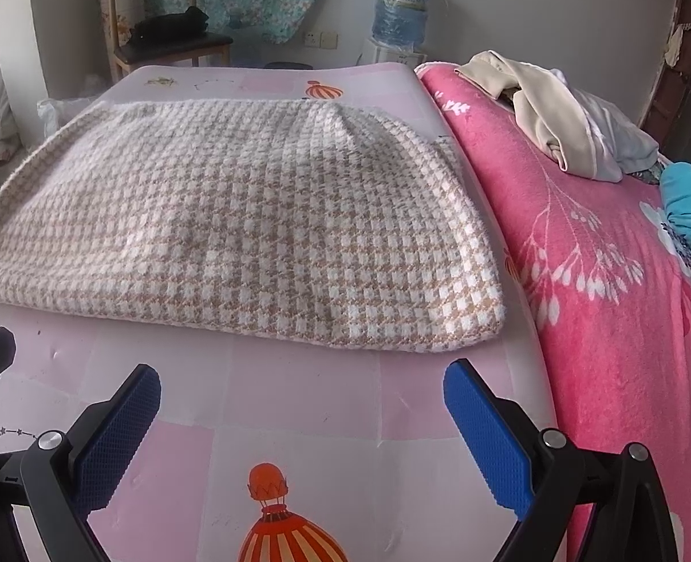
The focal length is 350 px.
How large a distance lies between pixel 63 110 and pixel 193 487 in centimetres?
163.4

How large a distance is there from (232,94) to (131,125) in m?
0.241

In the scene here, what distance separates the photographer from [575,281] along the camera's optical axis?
0.884 feet

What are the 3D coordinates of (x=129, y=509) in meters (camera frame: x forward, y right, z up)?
(0.143, -0.119, -0.135)

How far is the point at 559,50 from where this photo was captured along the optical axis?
4.944 ft

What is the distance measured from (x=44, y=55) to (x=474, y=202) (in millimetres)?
1728

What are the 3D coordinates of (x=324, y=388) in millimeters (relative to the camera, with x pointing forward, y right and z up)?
(217, -12, -68)

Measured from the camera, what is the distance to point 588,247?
0.293m

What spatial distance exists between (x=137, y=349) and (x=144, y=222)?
9.1 cm

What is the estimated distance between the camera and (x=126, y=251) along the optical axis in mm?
216

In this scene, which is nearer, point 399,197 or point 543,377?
point 543,377

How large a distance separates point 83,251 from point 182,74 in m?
0.507

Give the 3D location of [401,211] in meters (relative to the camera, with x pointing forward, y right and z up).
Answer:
(0.274, 0.045, 0.054)

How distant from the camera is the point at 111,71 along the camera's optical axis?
4.249ft

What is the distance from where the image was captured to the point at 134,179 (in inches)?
9.35

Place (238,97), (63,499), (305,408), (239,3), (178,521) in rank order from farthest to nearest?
1. (239,3)
2. (238,97)
3. (305,408)
4. (178,521)
5. (63,499)

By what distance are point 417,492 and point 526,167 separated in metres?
0.374

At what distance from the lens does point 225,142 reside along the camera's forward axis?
27.4 cm

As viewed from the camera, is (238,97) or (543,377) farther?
(238,97)

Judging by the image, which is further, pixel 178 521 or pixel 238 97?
pixel 238 97

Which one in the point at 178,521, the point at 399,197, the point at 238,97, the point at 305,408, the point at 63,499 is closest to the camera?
the point at 63,499

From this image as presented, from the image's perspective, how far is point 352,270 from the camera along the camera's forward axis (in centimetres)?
24.6

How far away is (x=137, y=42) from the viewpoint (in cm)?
91.4
